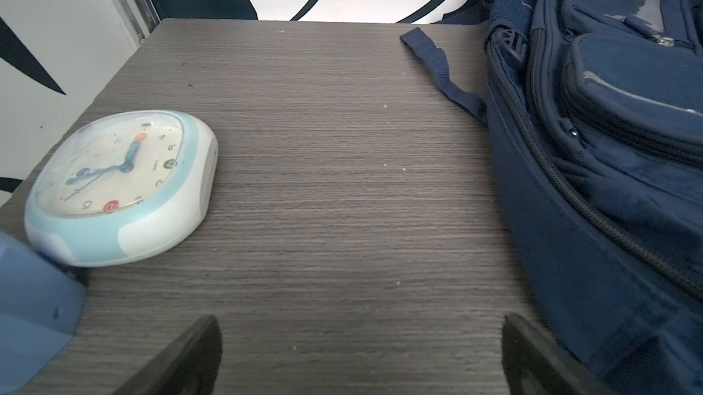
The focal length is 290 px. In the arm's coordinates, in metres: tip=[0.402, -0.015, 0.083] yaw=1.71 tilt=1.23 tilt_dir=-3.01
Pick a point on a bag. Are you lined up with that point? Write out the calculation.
Bag: at (621, 107)
Where the gripper would land, going straight down: (351, 382)
Gap right in the picture ~ 0.156 m
Gap up in the picture ~ 0.109 m
Picture right, in the arm's axes = (cos(yaw), sin(yaw)) = (cos(1.71), sin(1.71)) = (-0.139, 0.990)
Picture up, in the arm's axes = (-sin(yaw), cos(yaw)) = (-0.990, -0.139)
Move = gap right * picture right + gap up * picture up = 0.156 * (-0.139, 0.990) + 0.109 * (-0.990, -0.139) = (-0.130, 0.139) m
Target = tip + move = (0.402, -0.015) + (-0.130, 0.139) = (0.272, 0.124) m
Distance to move = sqrt((-0.130)**2 + 0.139**2) = 0.190 m
Lined up (within 0.02 m)? 0.190 >= 0.02, so no
